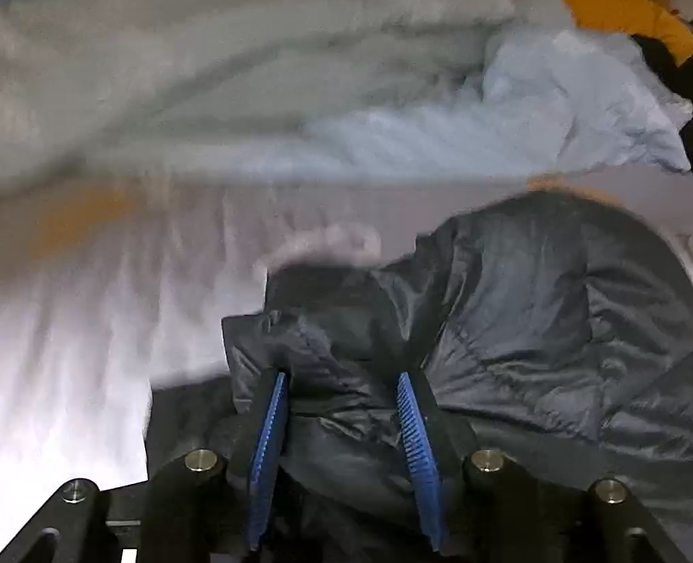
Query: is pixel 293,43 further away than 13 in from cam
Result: yep
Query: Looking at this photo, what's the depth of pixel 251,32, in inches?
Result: about 18.4 in
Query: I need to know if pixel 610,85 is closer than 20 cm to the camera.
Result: nope
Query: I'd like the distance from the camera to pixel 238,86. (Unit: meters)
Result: about 0.495 m
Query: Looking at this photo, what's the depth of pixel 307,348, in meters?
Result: about 0.112 m
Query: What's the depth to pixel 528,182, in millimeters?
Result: about 489 mm
